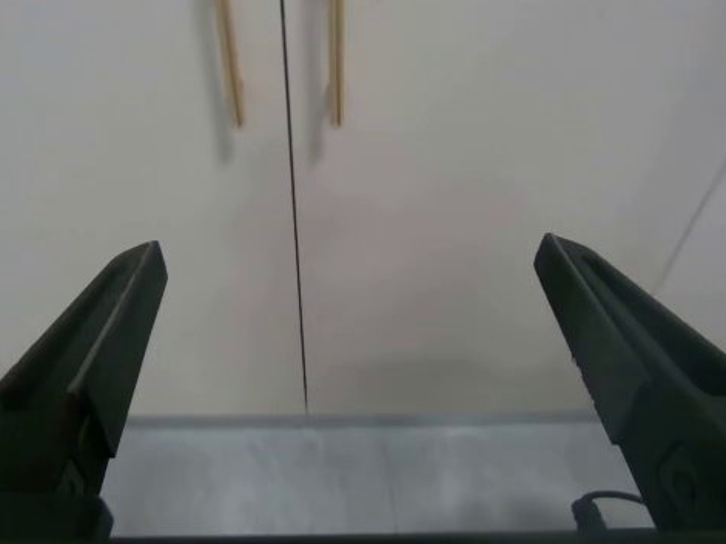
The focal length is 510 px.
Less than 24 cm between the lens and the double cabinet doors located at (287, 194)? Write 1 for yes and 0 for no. 0
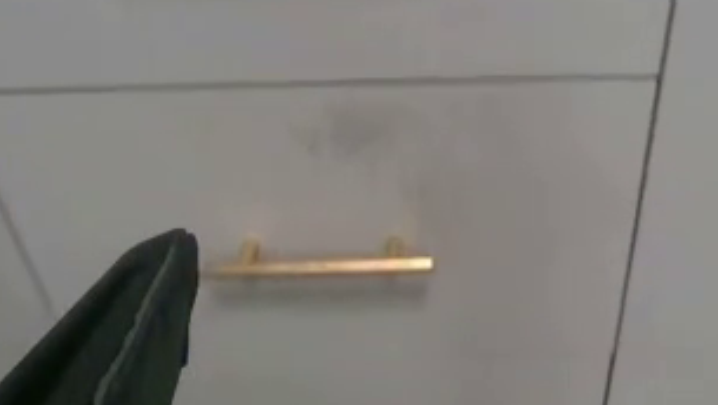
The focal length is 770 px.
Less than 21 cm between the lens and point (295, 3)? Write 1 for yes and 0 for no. 0
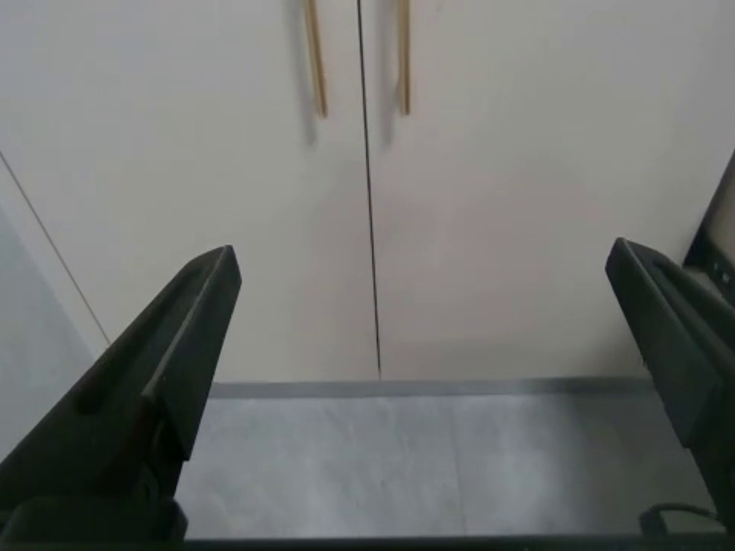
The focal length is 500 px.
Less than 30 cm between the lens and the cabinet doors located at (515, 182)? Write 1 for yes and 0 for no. 0
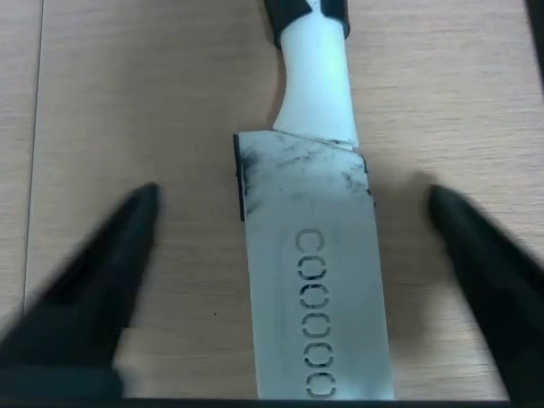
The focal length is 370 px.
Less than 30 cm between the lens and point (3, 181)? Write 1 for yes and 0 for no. 1
